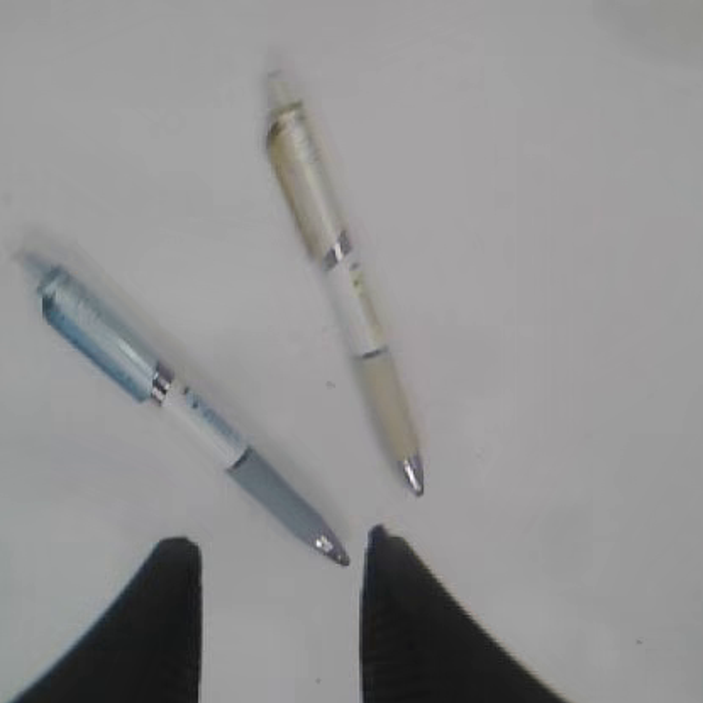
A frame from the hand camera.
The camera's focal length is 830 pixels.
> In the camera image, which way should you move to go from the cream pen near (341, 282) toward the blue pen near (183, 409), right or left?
left
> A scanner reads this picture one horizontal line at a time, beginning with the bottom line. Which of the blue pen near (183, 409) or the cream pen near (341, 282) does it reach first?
the blue pen
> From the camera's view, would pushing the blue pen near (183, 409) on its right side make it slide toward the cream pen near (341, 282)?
no
